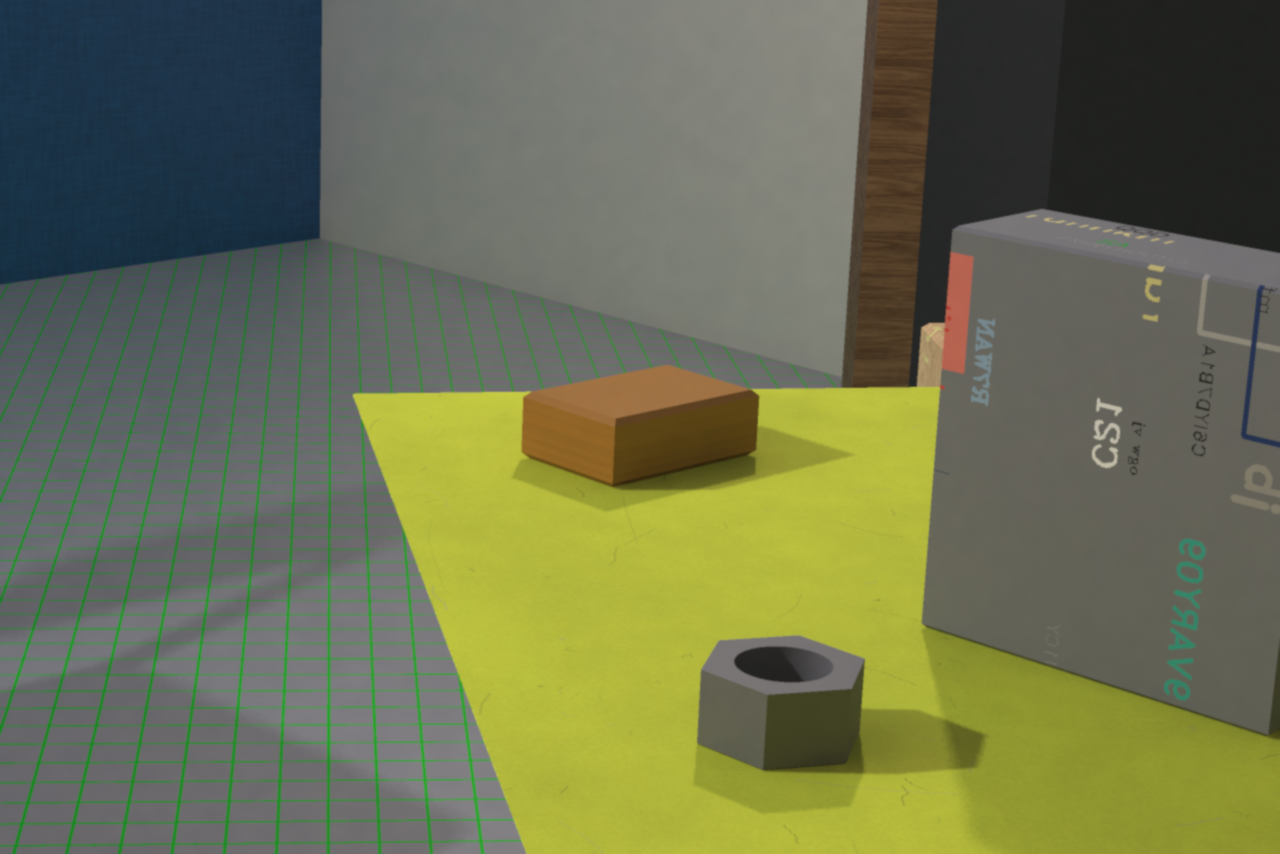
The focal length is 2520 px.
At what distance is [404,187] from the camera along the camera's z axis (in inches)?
177.62

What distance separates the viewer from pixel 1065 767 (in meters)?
0.426

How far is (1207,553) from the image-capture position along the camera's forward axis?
0.444m

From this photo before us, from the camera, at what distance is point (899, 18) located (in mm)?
3091

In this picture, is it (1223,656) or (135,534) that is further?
(135,534)

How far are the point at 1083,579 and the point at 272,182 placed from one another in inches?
166.35

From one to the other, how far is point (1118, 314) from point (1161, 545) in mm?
42

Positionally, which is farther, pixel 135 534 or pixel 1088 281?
pixel 135 534

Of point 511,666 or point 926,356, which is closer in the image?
point 511,666

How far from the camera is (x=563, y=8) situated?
415.8 centimetres

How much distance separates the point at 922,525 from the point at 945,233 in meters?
1.481

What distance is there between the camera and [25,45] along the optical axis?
4158mm

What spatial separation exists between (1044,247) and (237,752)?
2.018 m

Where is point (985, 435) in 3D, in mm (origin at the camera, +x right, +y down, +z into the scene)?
(64, 2, 471)

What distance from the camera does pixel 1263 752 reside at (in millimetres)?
436

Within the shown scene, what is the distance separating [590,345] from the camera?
3996 millimetres

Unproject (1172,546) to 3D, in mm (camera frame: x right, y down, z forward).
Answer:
(94, 21, 448)
